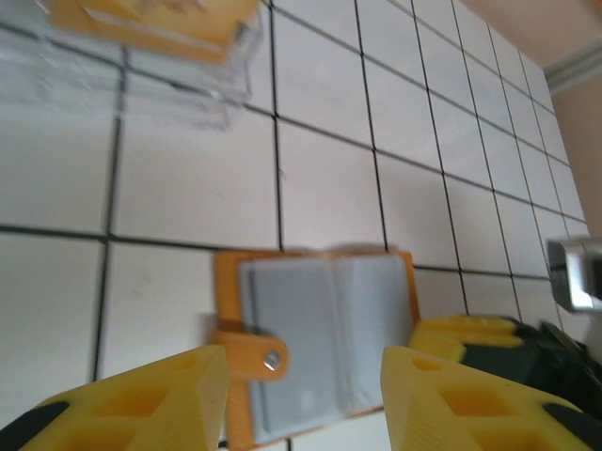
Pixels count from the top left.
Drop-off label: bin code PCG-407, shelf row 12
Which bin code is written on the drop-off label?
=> PCG-407
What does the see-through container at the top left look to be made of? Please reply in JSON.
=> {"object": "see-through container", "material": "clear plastic"}
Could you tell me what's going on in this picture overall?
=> A gripper with two fingers is held over a pale tiled surface, with a flat orange-and-grey item that has a snap tab just beyond it. A clear, see-through container with something orange in it sits blurred at the upper left, and a peach-coloured wall shows at the upper right.
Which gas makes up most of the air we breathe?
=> Nitrogen
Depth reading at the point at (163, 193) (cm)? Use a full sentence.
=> Looking through the camera, the point at (163, 193) is about 20 centimeters away.
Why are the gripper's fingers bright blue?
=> They aren't blue; the fingers are yellow with some black.
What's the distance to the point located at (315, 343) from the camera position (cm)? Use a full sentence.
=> In this image, the depth of the point located at (315, 343) is roughly 22 centimeters.
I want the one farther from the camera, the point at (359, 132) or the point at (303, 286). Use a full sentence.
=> Of the point at (359, 132) and the point at (303, 286), the one sitting further away is the point at (359, 132).
